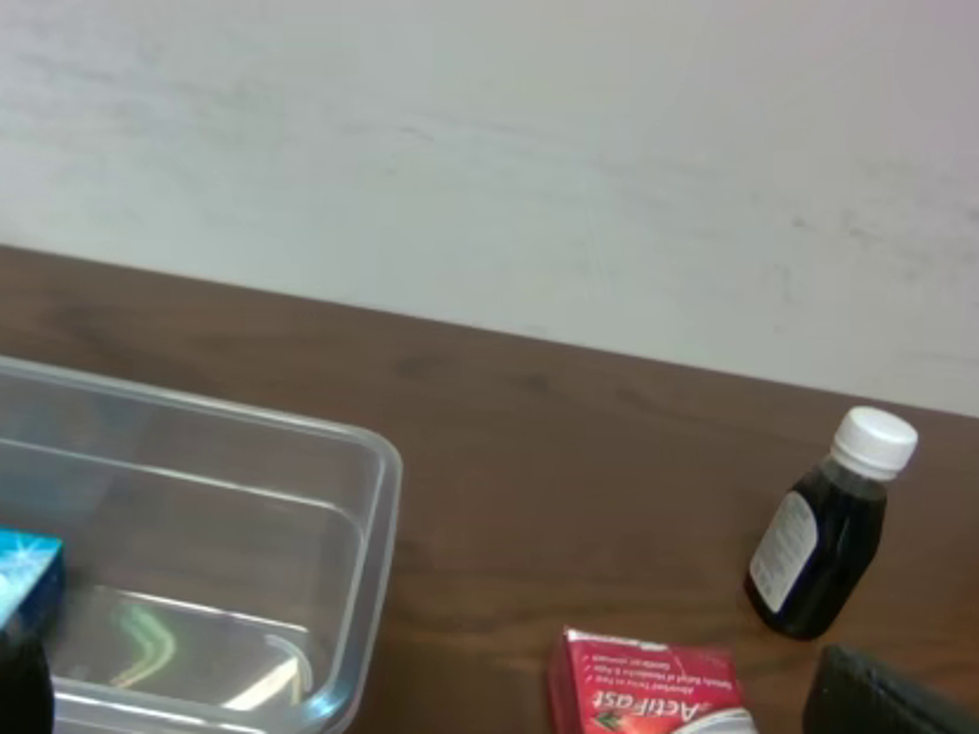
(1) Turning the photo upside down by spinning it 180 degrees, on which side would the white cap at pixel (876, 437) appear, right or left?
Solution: Left
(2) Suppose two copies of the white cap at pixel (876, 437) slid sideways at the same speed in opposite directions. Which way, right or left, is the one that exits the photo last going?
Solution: Left
